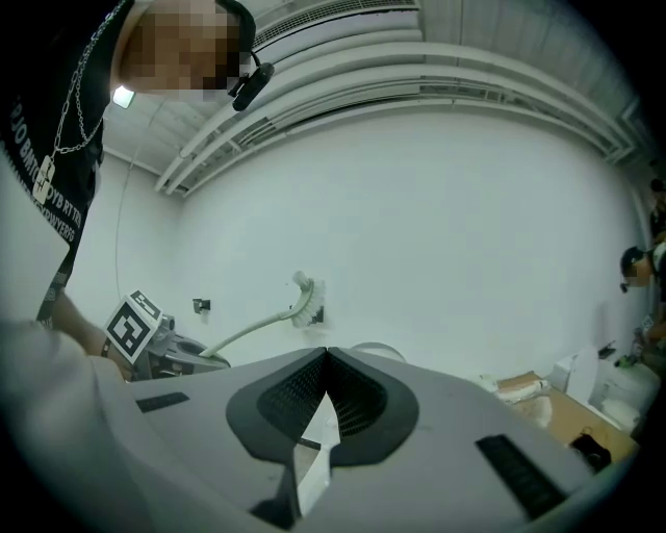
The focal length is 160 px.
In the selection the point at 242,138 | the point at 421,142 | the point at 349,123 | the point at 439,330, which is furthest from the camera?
the point at 242,138

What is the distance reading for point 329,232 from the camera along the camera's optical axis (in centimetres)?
89.5

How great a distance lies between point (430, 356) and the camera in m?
0.643

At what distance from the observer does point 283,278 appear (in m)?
0.959

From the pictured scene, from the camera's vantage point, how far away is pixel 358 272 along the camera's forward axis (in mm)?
814

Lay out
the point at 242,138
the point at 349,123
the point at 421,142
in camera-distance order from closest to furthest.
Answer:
the point at 421,142 → the point at 349,123 → the point at 242,138

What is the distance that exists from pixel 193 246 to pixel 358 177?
5.963 feet

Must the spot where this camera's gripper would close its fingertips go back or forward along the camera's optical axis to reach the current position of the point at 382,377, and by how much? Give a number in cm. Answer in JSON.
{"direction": "back", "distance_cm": 4.0}

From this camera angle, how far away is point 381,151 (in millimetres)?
851

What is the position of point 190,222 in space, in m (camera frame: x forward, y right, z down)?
(1.532, -1.743, -0.567)

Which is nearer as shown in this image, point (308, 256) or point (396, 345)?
point (396, 345)

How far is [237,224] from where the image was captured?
1181mm

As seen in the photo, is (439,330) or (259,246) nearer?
(439,330)

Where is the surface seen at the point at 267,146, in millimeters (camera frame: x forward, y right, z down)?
(1217, -605, -1149)

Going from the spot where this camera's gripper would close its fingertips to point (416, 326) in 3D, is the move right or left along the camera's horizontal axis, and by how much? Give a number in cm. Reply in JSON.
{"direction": "right", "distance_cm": 41.4}

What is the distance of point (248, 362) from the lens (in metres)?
0.977

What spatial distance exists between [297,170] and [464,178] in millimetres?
1095

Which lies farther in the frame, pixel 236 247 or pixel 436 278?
pixel 236 247

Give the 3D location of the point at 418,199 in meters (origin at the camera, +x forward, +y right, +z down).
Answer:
(0.751, 0.465, -0.370)

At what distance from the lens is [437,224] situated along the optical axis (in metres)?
0.707

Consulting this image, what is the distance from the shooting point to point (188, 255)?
4.705ft

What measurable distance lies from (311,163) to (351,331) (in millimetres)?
1123

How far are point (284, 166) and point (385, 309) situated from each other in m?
1.242

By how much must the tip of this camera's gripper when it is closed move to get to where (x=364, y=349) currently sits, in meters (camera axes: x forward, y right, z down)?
(0.518, 0.145, 0.292)

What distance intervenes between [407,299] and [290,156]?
4.274 feet

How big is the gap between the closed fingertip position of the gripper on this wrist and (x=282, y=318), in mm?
188

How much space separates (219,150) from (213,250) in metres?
1.277
